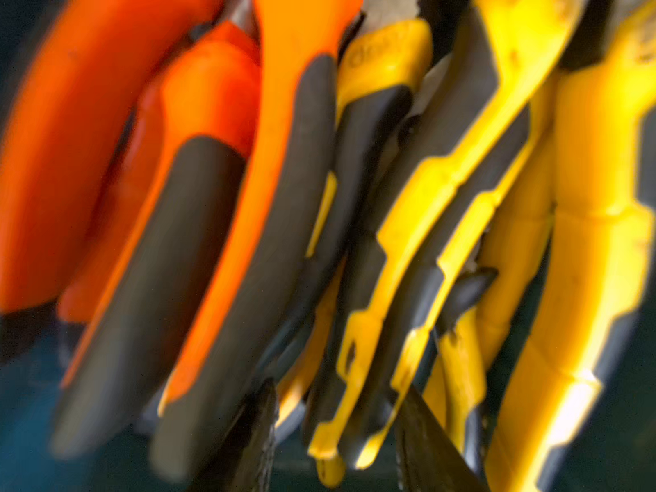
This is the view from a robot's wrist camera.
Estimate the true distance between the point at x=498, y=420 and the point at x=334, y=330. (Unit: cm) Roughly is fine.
6
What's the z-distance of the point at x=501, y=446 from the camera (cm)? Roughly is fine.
8
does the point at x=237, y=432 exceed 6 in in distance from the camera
no
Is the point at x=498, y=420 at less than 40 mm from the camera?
no
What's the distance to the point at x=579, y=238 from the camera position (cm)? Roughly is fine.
6
